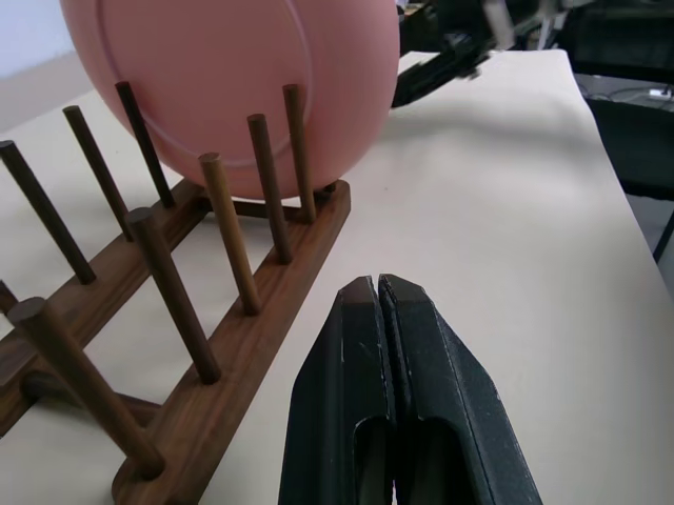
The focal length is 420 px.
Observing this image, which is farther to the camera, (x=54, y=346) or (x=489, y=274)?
(x=489, y=274)

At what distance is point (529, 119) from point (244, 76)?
0.283m

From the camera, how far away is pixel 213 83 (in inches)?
8.50

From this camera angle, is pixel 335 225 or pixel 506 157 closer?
pixel 335 225

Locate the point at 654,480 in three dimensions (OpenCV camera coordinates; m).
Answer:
(0.108, 0.077, 0.141)

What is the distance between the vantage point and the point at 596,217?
262 mm

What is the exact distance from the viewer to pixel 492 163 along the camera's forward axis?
320mm

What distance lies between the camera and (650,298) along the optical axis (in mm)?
207

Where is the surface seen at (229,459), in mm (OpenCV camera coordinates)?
(-41, 78, 156)

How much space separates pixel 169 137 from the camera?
0.248 m

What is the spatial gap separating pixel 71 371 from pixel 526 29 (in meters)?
0.340

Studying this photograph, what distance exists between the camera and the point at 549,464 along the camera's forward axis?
0.146 metres

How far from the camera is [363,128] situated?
21.6 centimetres

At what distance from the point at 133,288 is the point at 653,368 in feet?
0.838

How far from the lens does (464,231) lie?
0.257m

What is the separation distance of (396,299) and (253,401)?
0.117 meters

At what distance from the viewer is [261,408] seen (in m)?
0.171

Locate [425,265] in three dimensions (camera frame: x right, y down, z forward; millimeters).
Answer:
(50, 6, 235)

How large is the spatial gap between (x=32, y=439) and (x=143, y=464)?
7.6 cm

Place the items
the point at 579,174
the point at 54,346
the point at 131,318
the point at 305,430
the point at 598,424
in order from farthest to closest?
1. the point at 579,174
2. the point at 131,318
3. the point at 598,424
4. the point at 54,346
5. the point at 305,430

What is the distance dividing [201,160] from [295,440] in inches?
4.33

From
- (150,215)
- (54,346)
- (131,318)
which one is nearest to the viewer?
(54,346)
